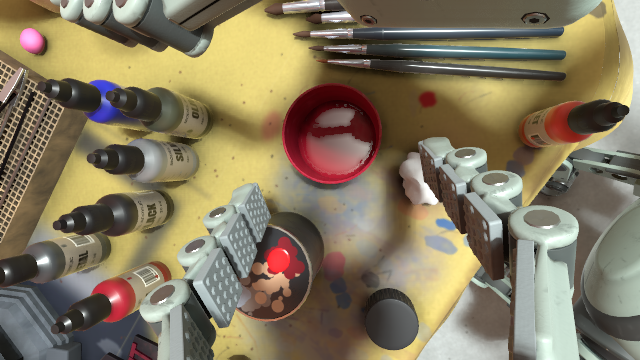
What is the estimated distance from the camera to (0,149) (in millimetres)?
260

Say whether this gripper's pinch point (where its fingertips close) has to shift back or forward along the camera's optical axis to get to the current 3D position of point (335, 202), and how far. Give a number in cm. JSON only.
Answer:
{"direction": "forward", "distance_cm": 9.3}

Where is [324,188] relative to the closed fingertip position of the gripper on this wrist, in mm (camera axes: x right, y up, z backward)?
(-6, 0, -94)

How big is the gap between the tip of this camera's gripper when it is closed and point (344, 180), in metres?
0.048

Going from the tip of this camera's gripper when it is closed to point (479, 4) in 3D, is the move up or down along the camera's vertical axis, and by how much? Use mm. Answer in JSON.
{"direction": "up", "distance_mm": 38}

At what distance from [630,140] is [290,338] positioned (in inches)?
40.47

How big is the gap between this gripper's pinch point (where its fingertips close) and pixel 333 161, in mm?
88

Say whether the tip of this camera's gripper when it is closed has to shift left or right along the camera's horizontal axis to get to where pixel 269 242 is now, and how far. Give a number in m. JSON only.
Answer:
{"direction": "left", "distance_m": 0.041}

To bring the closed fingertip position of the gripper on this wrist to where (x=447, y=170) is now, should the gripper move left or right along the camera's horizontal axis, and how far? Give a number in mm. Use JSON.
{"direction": "right", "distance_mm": 39}

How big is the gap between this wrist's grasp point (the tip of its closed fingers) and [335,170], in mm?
87

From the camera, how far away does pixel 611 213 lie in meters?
0.820

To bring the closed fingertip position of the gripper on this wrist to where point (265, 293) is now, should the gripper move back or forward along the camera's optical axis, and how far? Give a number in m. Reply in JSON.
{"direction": "forward", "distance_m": 0.043}

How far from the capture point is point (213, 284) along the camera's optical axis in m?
0.105

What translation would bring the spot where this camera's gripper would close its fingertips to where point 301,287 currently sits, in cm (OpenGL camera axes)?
(-2.1, -5.9, -4.0)

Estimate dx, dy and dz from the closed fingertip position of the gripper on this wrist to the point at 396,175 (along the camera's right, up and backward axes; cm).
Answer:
(4.8, 1.0, -8.6)

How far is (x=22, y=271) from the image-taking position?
208 mm

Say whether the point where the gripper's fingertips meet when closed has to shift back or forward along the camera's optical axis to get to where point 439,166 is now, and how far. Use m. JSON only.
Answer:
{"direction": "back", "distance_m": 0.027}

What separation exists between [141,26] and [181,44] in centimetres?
1.2

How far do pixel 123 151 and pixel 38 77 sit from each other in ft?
0.545

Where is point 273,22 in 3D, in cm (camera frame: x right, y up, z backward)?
(-3.7, 12.5, -24.5)
